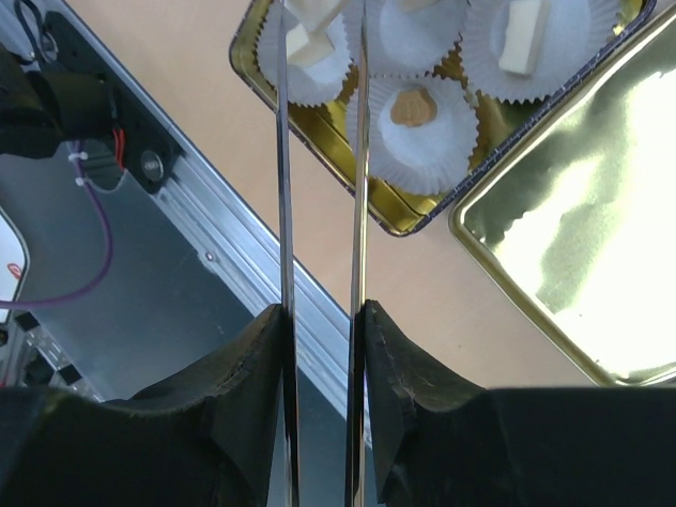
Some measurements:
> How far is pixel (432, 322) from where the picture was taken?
13.0 inches
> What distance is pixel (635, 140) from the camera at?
8.9 inches
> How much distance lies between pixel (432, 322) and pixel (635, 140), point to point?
7.0 inches
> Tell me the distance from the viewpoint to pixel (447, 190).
10.2 inches
